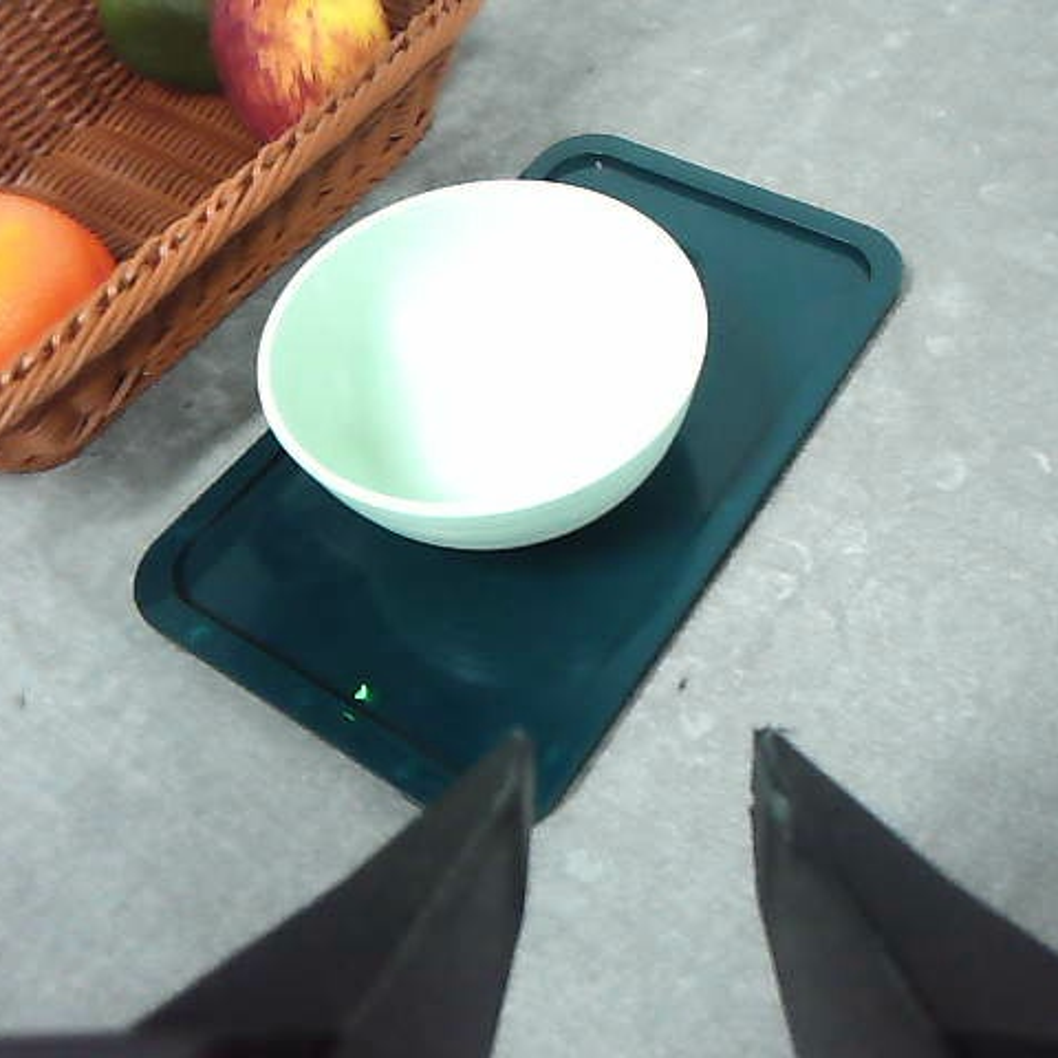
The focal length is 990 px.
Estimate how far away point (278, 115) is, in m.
0.386
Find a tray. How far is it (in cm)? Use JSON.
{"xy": [411, 651], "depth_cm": 31.0}
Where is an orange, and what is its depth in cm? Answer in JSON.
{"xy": [5, 265], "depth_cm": 32.0}
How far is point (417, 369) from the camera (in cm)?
34.5
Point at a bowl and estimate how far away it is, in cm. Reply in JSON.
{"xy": [479, 362], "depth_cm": 35.1}
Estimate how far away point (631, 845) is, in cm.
27.8
